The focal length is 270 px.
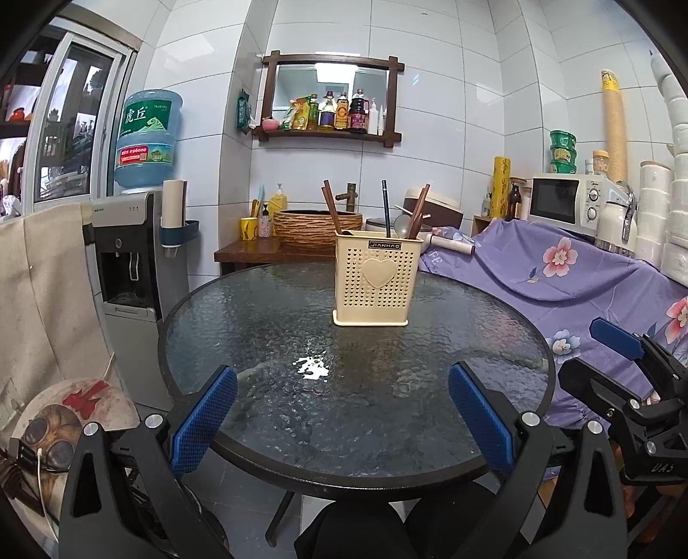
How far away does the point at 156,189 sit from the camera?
0.701 metres

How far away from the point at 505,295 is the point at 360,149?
3.298ft

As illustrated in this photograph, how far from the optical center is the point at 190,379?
11.01 inches

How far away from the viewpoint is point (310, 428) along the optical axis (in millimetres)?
237

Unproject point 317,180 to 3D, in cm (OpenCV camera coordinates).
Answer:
(-13.5, -57.1, 130.4)

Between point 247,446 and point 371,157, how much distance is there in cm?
138.5

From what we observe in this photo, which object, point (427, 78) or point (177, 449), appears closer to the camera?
point (177, 449)

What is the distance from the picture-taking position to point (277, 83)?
3.607 ft

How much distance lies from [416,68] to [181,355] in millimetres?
1697

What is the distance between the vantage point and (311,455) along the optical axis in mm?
204

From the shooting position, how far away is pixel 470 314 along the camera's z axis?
531mm

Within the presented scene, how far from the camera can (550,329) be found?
25.17 inches

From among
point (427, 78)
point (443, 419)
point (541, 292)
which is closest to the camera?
point (443, 419)

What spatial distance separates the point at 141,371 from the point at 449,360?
1.172 m

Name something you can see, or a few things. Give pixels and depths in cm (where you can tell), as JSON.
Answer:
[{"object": "spoon", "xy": [403, 225]}, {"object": "cream holder", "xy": [373, 284], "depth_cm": 43.1}, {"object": "microwave", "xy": [563, 198]}, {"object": "purple flowered cloth", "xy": [559, 275], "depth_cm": 69.1}, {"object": "dark stick", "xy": [386, 207]}, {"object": "wooden shelf", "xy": [327, 131], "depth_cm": 113.2}]

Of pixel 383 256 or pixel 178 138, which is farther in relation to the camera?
pixel 178 138

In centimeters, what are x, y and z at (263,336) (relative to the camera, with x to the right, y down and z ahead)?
(-12.7, 7.5, 40.2)

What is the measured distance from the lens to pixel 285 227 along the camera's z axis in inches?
39.11
